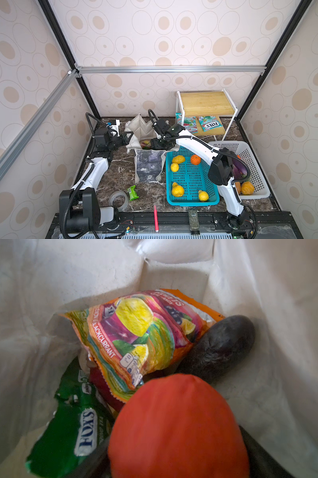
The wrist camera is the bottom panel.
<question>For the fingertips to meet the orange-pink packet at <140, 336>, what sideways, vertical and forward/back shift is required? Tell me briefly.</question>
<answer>3.2cm to the left, 5.0cm up and 5.2cm forward in the gripper frame.</answer>
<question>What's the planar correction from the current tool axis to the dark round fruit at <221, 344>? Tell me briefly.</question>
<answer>3.7cm to the right and 4.6cm up to line up with the dark round fruit at <221, 344>.</answer>
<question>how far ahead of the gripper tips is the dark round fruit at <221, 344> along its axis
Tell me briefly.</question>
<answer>4.3cm from the fingertips.</answer>
